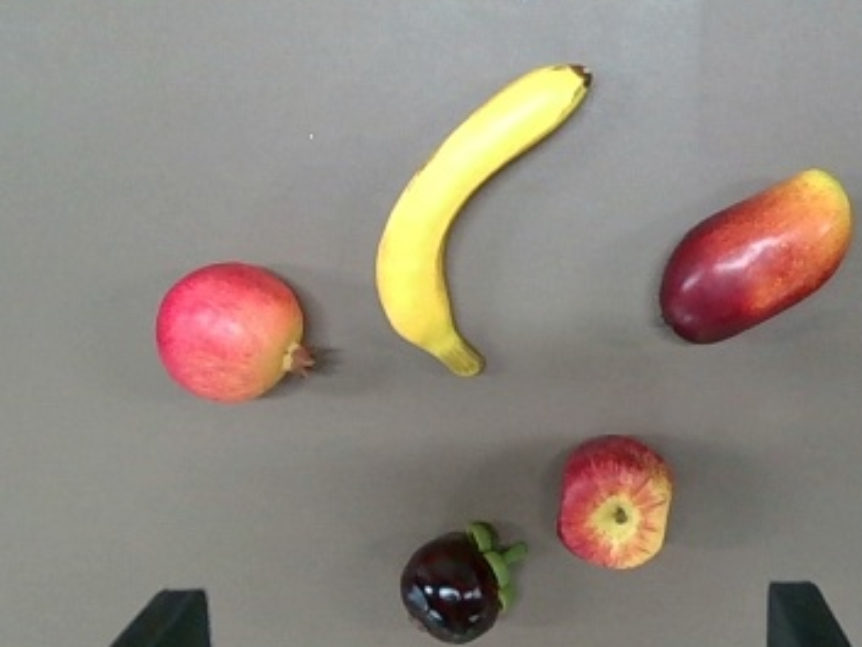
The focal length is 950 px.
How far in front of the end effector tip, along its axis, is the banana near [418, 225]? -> approximately 36.3 centimeters
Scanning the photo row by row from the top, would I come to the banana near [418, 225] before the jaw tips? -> yes
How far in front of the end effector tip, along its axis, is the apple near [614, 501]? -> approximately 34.0 centimeters
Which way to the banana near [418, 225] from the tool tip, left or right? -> left
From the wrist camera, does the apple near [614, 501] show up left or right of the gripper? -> right
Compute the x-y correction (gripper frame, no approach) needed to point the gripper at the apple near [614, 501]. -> right: 4.2 centimeters / down: 10.4 centimeters
